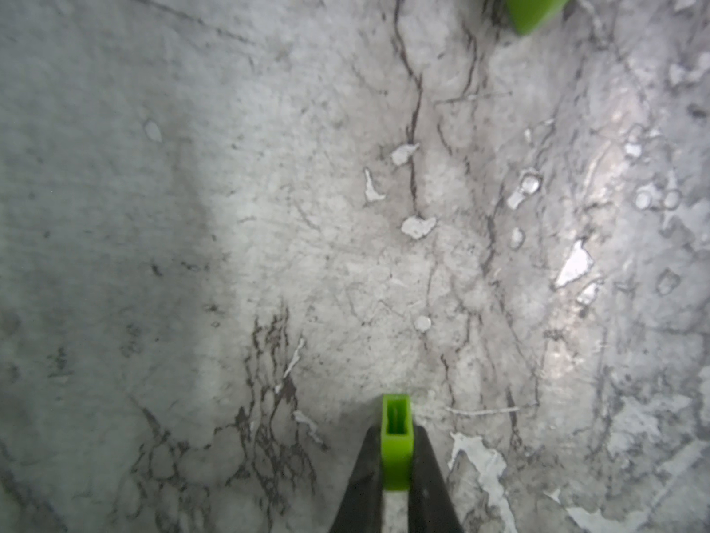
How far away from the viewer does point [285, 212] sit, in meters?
0.085 m.

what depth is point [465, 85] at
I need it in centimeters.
The depth is 7.4 cm.

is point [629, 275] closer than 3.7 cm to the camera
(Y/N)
N

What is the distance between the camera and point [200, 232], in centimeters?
8.9 cm, roughly.

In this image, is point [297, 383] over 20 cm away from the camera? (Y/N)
N

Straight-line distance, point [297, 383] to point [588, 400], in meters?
Around 0.091 m.

